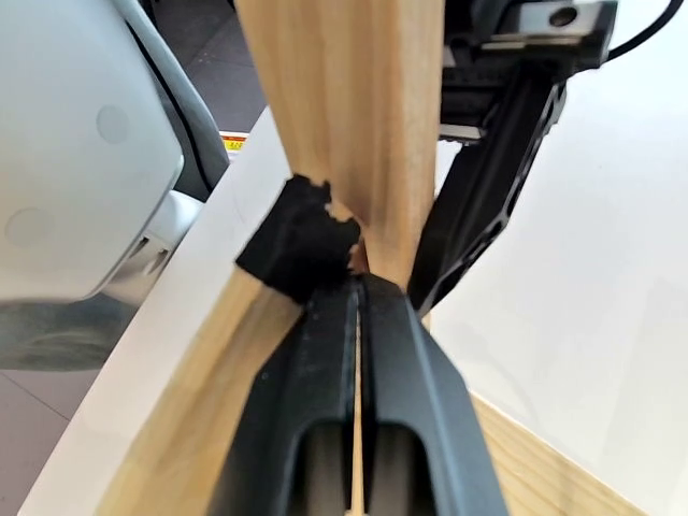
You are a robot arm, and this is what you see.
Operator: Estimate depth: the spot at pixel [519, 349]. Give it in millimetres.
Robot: I'd say 207 mm.
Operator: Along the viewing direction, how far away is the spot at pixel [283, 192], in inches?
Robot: Close to 3.2 in.
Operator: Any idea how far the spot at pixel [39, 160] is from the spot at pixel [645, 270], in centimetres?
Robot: Around 34.7 cm, point to point.
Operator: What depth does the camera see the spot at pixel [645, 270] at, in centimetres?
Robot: Depth: 21.3 cm.
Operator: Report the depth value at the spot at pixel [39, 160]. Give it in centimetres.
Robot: 15.1 cm from the camera.
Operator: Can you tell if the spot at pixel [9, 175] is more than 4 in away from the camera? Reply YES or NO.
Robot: YES.
